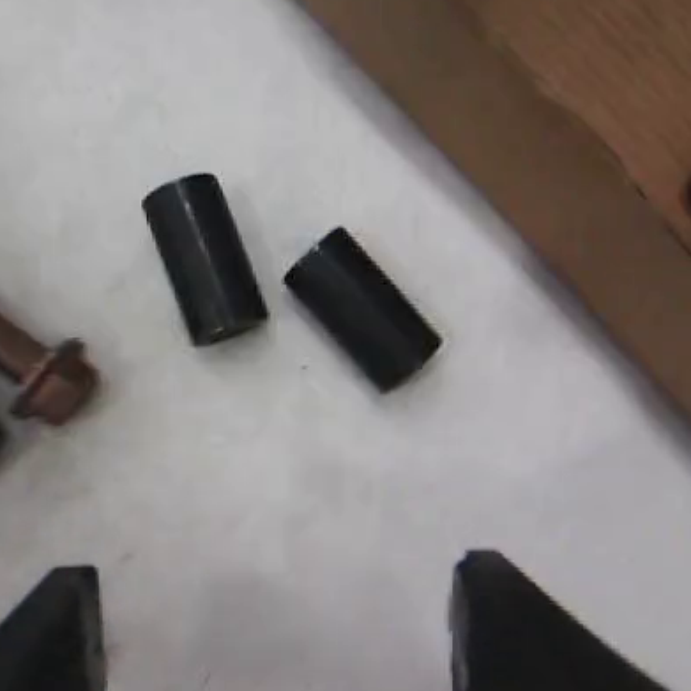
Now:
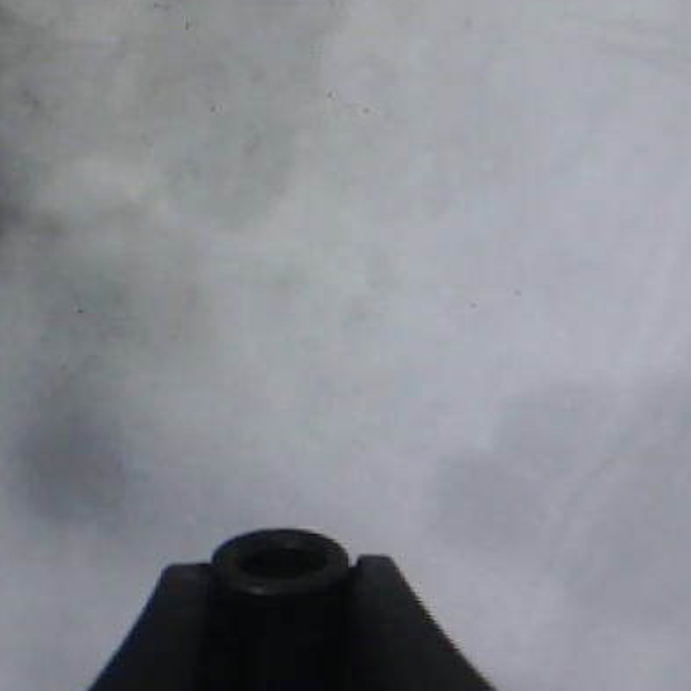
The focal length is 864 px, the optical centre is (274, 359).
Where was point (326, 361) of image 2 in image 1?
out of view
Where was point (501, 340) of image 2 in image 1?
out of view
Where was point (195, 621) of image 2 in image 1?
on the gripper
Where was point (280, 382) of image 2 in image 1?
out of view
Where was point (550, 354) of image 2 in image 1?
out of view
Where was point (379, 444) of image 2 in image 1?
out of view
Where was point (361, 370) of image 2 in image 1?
out of view
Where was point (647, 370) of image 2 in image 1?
out of view
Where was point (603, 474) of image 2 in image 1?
out of view
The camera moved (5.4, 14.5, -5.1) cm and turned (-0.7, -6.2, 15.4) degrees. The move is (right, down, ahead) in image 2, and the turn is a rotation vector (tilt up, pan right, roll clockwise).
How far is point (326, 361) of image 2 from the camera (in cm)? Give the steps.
Same point in image 1: out of view, so can't triangulate
Depth by eye ≈ 24.0 cm
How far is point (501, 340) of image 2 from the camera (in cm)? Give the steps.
Same point in image 1: out of view, so can't triangulate
Depth by eye ≈ 23.3 cm
